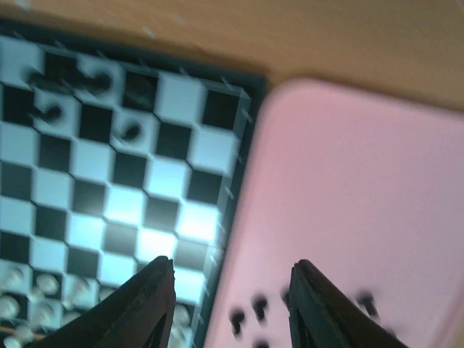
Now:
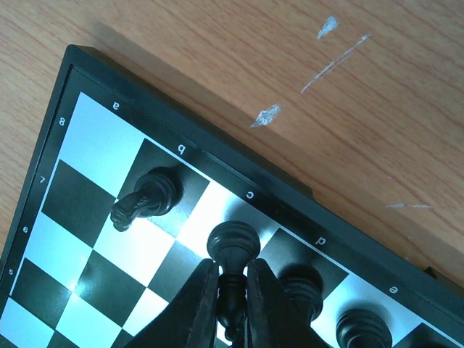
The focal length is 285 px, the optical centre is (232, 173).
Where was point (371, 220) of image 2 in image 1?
[93, 35]
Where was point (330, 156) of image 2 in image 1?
[58, 9]
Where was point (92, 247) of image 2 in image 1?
out of view
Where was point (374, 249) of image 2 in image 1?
[82, 37]
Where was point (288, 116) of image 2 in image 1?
out of view
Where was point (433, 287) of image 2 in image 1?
[115, 44]
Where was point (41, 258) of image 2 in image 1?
out of view
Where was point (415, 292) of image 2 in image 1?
[109, 51]
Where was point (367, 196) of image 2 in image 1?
[85, 23]
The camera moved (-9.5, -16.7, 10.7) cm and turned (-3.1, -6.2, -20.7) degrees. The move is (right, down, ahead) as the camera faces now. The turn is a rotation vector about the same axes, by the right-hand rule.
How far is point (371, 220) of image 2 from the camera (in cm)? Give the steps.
Same point in image 1: (93, 35)
Lens distortion: small
Without the rotation = (93, 35) rotated by (3.1, 6.2, 20.7) degrees = (184, -14)
Shift in y = -14 - 220 = -234 px
Pixels from centre = -14 - 173 = -187 px
Depth = (focal length · move down - pixels from centre · move ahead) / shift = (285 · (-16.7) - (-187) · 10.7) / (-234) = (-4759.5 - (-2000.9)) / (-234) = -2758.6 / (-234) = 11.8 cm
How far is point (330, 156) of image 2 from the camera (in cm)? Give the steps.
Same point in image 1: (58, 9)
Lens distortion: small
Without the rotation = (58, 9) rotated by (3.1, 6.2, 20.7) degrees = (161, -49)
Shift in y = -49 - 156 = -205 px
Pixels from centre = -49 - 173 = -222 px
Depth = (focal length · move down - pixels from centre · move ahead) / shift = (285 · (-16.7) - (-222) · 10.7) / (-205) = (-4759.5 - (-2375.4)) / (-205) = -2384.1 / (-205) = 11.6 cm
